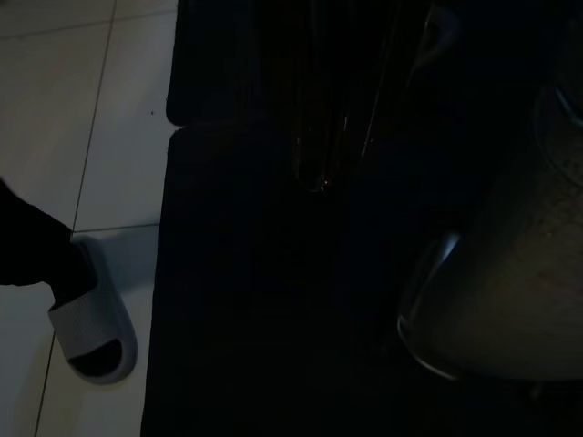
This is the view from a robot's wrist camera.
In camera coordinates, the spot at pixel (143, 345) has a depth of 23 inches.
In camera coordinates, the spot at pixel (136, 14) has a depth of 34 inches.
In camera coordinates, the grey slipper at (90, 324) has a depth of 23 inches.
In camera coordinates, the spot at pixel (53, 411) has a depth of 23 inches.
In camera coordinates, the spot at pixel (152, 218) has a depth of 26 inches.
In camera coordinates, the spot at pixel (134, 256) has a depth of 25 inches.
